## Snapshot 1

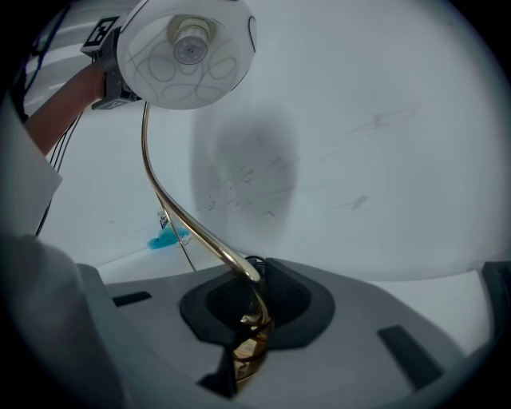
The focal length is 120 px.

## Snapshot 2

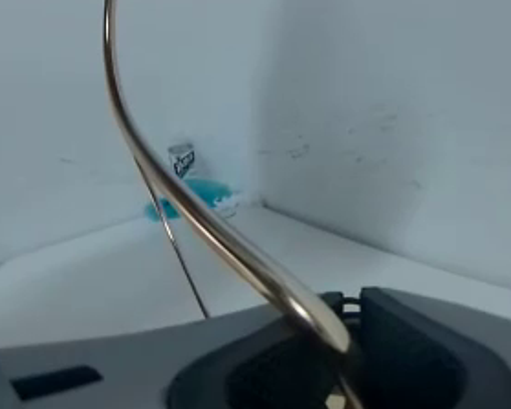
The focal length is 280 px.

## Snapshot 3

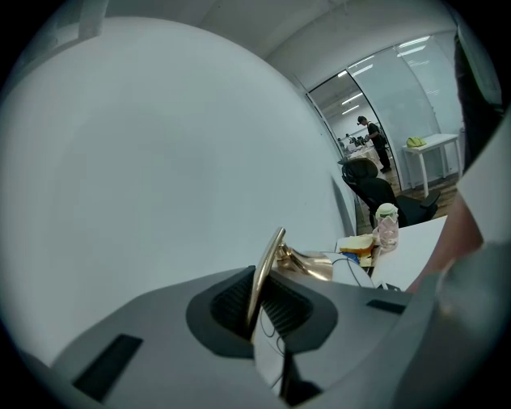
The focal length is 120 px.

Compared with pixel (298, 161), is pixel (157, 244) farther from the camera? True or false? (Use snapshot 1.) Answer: True.
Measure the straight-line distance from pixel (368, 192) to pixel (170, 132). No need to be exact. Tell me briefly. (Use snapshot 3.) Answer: The direct distance between pixel (368, 192) and pixel (170, 132) works out to 1.08m.
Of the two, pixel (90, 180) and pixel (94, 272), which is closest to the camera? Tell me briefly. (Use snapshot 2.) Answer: Of pixel (90, 180) and pixel (94, 272), the lower depth value goes to pixel (94, 272).
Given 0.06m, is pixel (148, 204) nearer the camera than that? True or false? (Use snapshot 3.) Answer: False.
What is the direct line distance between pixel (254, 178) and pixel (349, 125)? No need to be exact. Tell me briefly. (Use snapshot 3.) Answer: The direct distance between pixel (254, 178) and pixel (349, 125) works out to 7.32m.
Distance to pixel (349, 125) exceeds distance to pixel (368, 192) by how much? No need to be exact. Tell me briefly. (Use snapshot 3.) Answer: The difference in camera distance, pixel (349, 125) minus pixel (368, 192), is 3.81m.
